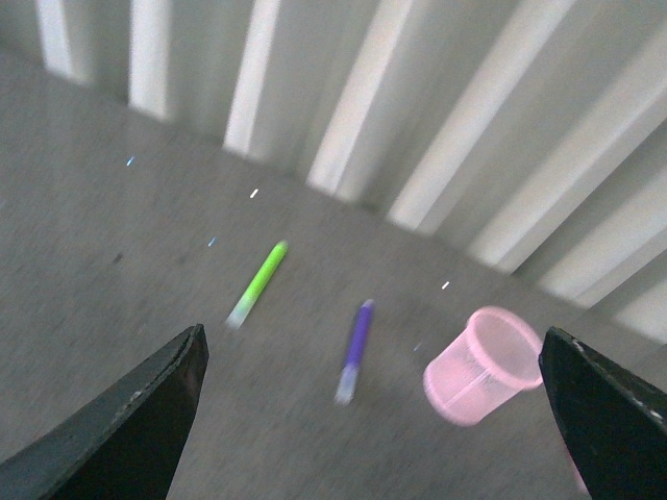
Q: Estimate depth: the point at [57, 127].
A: Approximately 53.5cm.
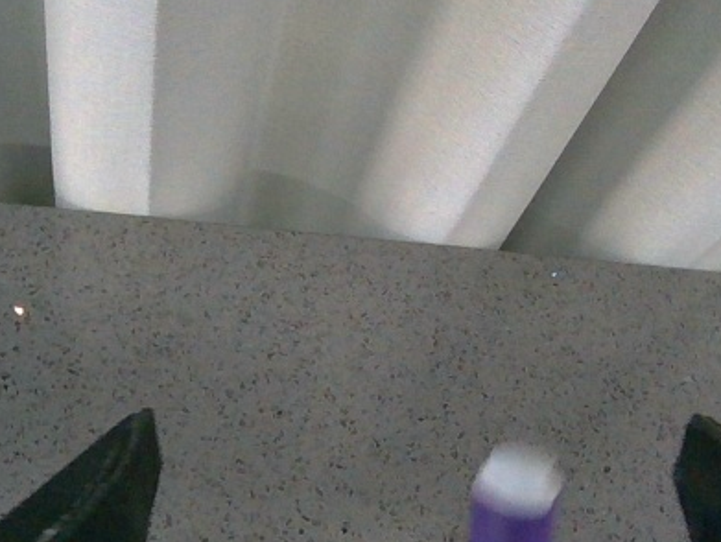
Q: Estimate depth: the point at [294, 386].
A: Approximately 30.9cm.
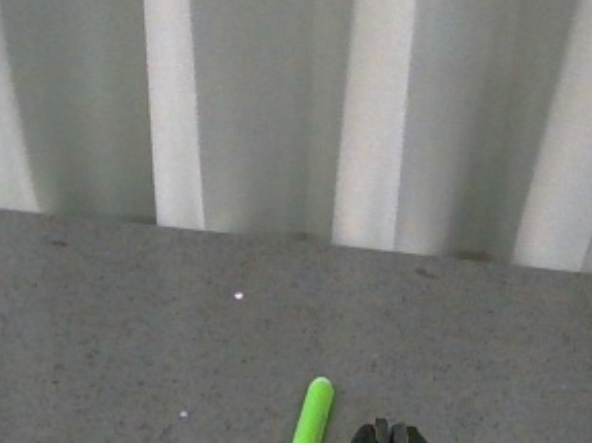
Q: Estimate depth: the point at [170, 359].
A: Approximately 52.1cm.
